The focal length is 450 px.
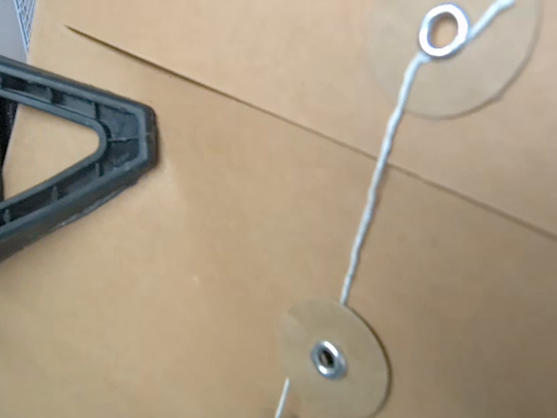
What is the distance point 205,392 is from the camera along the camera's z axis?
118 millimetres

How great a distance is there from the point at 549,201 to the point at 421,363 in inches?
1.44

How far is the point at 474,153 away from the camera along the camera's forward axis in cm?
7.4

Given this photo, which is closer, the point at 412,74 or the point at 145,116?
the point at 412,74

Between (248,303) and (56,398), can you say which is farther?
(56,398)

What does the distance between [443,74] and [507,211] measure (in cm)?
2.3

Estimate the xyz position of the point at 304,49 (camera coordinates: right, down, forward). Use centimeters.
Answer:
(0.5, -3.0, 9.0)

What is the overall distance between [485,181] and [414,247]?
0.66 inches

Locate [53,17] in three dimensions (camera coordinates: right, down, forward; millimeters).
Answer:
(-62, -49, 120)

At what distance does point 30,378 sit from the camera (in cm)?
15.0

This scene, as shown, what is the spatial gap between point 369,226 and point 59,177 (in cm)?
8.3

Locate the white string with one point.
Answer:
(371, 200)

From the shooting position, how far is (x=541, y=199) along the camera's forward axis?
0.070 meters

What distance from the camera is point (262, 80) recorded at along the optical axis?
0.318ft

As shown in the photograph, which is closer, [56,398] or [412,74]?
[412,74]

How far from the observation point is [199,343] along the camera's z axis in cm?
11.6

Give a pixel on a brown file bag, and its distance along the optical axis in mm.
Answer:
(551,220), 69 mm

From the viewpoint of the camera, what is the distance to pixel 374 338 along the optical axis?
0.091 meters

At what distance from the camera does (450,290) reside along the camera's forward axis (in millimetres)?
81
